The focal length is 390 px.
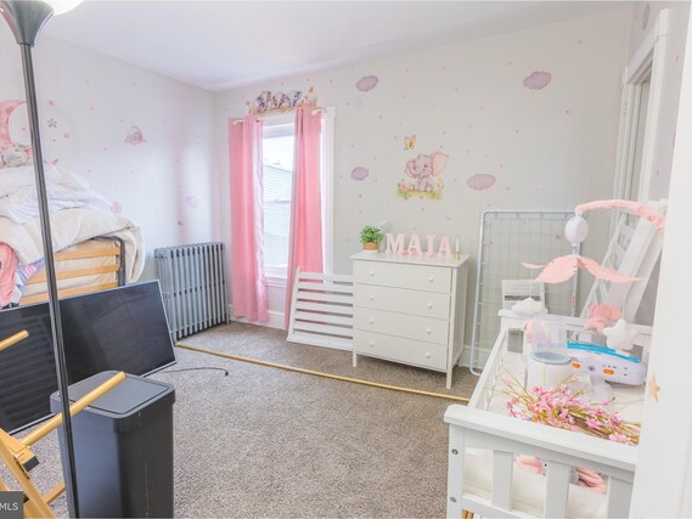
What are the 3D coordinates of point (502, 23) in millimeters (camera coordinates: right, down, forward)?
(973, -1471, 2461)

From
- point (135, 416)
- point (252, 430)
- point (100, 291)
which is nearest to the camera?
point (135, 416)

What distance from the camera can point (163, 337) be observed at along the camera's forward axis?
2.82m

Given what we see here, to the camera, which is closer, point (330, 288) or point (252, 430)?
point (252, 430)

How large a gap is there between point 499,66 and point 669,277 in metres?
2.67

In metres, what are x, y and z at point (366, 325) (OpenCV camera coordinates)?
(0.15, 0.48, 2.86)

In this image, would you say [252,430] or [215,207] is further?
[215,207]

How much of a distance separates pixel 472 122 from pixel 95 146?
2.76 metres

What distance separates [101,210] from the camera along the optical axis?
8.23ft

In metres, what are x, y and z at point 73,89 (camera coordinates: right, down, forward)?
(-1.92, -1.20, 2.63)

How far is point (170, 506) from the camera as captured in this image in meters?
1.40

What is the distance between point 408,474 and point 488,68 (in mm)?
2546

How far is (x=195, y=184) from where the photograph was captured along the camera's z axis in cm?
368

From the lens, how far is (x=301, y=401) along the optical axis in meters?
2.36

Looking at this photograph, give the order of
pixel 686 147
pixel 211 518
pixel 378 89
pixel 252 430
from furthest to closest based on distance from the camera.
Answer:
pixel 378 89, pixel 252 430, pixel 211 518, pixel 686 147

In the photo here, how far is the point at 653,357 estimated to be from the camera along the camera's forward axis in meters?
0.46

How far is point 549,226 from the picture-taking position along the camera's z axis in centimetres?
266

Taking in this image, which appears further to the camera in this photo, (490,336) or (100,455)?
(490,336)

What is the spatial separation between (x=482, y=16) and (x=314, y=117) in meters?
1.42

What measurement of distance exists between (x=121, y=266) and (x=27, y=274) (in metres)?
0.60

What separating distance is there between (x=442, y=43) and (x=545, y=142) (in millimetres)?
996

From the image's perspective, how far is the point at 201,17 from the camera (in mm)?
2249

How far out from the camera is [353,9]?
7.25 ft
